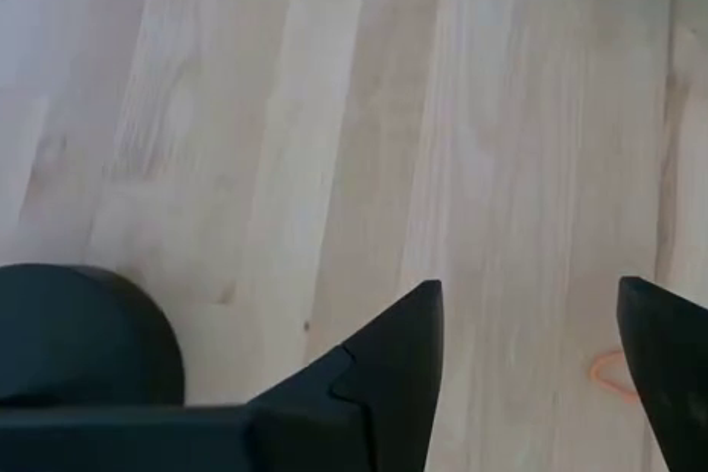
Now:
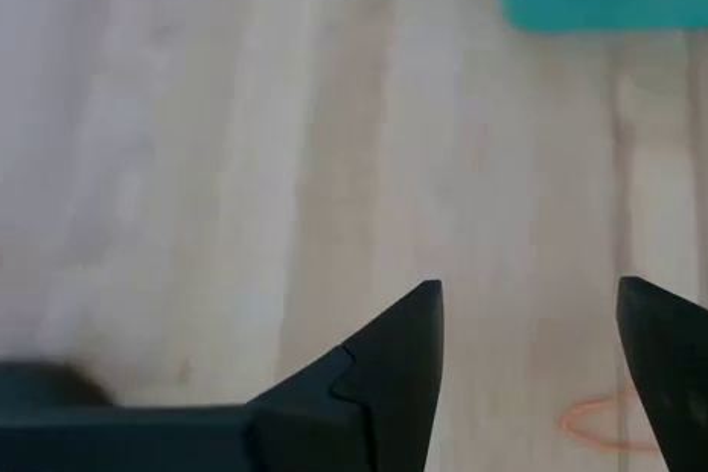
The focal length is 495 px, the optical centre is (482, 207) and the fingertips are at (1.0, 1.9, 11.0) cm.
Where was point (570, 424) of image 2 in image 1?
[598, 373]
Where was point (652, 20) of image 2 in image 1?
out of view
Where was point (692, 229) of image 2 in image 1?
out of view
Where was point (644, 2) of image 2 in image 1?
out of view
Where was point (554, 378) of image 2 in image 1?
[585, 328]
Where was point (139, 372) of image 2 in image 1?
[186, 287]
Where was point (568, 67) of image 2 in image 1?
[626, 13]
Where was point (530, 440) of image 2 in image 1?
[558, 386]
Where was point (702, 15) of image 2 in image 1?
out of view
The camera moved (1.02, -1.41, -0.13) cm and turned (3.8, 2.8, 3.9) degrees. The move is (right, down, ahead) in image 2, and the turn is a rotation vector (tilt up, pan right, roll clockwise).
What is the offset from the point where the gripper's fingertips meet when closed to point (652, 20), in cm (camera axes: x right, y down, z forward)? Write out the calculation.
Match in image 1: out of view, so can't triangulate
Depth by eye ~ 29.8 cm
Right of the camera ~ 10.3 cm
Down from the camera ~ -11.4 cm
Offset = (right, down, depth) - fingertips = (10.3, -11.4, 29.8) - (1.0, 1.9, 11.0) = (9.3, -13.3, 18.8) cm
Between the fingers? no
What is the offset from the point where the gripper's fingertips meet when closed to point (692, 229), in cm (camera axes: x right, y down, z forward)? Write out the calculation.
Match in image 1: out of view, so can't triangulate
Depth by eye ~ 28.1 cm
Right of the camera = (x - centre x) * depth / focal length = (692 - 482) * 28.1 / 495 = 11.9 cm
Down from the camera = (y - centre y) * depth / focal length = (229 - 207) * 28.1 / 495 = 1.2 cm
Offset = (right, down, depth) - fingertips = (11.9, 1.2, 28.1) - (1.0, 1.9, 11.0) = (10.9, -0.7, 17.1) cm
Between the fingers? no
